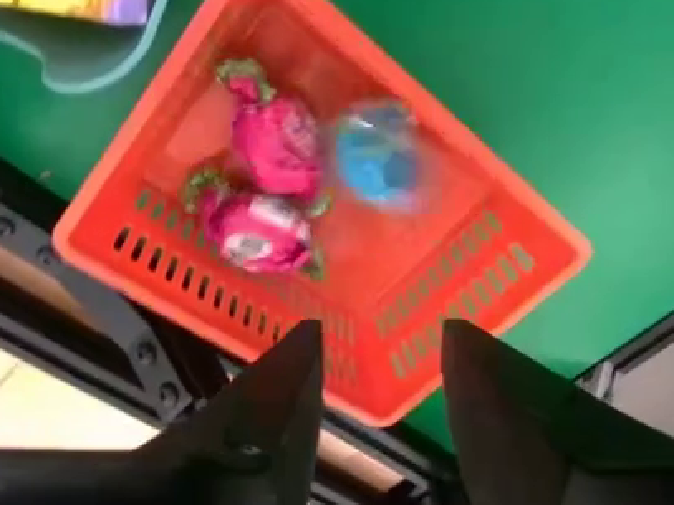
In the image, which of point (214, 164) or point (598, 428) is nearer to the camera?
point (598, 428)

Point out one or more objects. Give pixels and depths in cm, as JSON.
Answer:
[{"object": "orange bin", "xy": [509, 264], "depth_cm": 22.0}]

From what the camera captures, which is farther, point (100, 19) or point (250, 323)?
point (250, 323)

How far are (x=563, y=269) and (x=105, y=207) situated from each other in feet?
0.56

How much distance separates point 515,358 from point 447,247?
0.17 meters

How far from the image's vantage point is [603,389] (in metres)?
0.30

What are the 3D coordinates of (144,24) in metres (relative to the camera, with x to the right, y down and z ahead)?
(-0.057, -0.067, 0.155)

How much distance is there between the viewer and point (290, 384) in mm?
75

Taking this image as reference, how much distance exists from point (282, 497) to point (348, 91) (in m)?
0.17

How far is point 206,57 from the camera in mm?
176

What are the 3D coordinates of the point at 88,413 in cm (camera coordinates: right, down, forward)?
(-13.9, 8.9, 29.2)

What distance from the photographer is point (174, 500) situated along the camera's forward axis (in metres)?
0.04

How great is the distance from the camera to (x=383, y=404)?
24.0 centimetres

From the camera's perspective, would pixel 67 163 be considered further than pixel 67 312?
No

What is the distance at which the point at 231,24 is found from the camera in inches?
6.80

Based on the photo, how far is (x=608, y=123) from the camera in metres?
0.23

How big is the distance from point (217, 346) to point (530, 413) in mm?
207

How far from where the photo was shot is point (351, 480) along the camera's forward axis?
1.100ft
